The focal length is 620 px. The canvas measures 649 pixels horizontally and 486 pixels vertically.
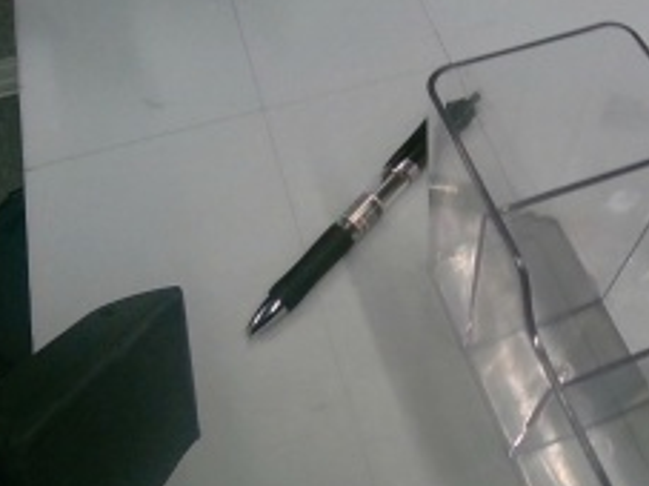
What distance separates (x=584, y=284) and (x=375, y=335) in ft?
0.278

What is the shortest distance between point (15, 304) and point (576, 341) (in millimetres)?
277

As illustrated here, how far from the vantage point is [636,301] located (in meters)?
0.226

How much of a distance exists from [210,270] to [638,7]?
0.816 ft

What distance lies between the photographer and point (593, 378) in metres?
0.137

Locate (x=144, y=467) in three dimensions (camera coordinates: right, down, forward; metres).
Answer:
(-0.022, 0.028, 0.081)

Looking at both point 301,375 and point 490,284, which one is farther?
point 301,375

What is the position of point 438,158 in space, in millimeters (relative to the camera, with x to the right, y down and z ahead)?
(33, -24, 178)

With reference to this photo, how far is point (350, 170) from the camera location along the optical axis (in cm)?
27.6

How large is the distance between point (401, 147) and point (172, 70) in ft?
0.400

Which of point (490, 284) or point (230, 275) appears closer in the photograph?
point (490, 284)

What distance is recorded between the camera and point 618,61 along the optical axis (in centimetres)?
16.7

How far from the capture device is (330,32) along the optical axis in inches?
12.53

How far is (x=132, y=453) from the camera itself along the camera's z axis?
0.257ft

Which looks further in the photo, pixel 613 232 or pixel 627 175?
pixel 613 232

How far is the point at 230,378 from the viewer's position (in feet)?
0.777

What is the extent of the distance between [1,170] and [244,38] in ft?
3.177

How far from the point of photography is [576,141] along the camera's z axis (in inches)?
7.69

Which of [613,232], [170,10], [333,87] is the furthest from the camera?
[170,10]

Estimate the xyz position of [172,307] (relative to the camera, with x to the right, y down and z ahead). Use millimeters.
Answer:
(-20, 9, 89)

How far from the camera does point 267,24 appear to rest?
1.069 feet

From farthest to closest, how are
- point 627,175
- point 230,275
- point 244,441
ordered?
point 230,275 > point 244,441 > point 627,175

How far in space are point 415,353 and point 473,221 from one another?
0.083 m
